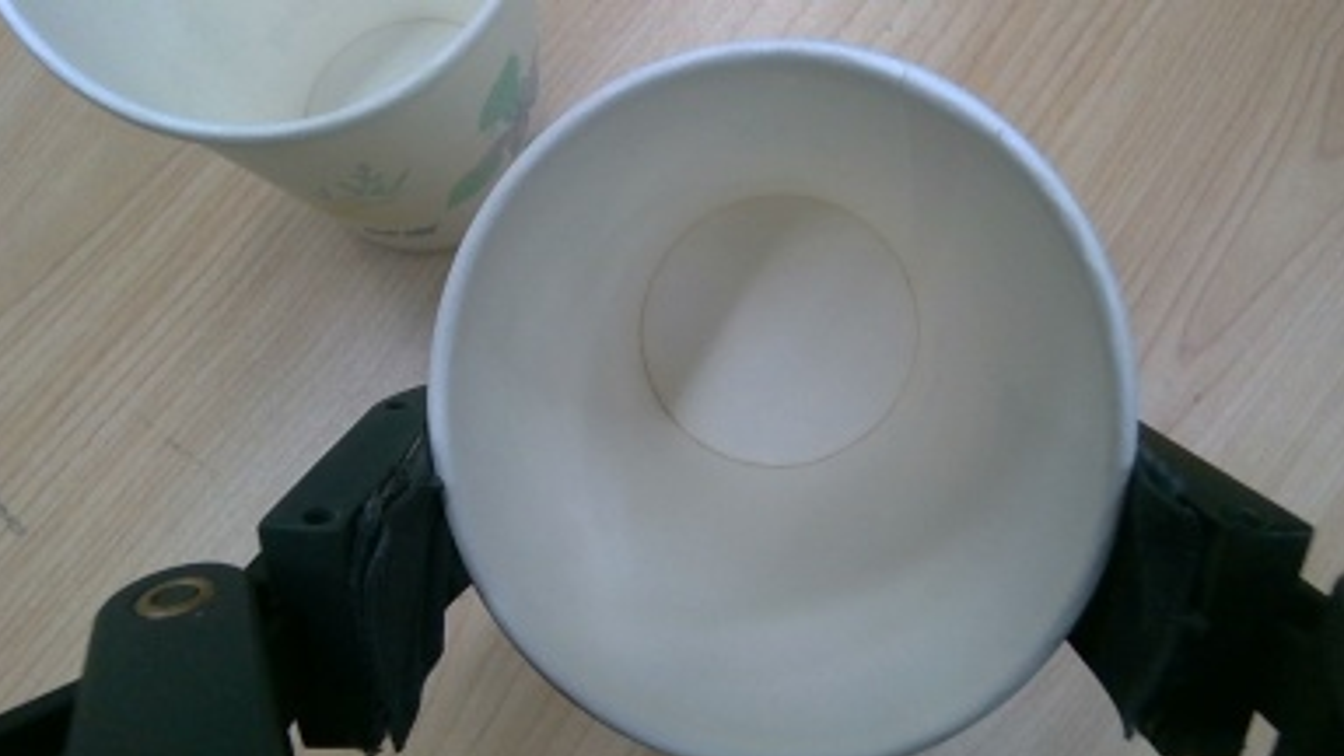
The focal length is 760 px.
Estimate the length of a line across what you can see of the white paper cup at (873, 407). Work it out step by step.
Physical size: about 7.4 cm
Endpoints: (432, 407), (1135, 407)
Apparent size = 1135 - 432 = 703 px
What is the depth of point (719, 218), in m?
0.125
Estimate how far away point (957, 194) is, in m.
0.088
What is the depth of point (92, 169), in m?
0.171
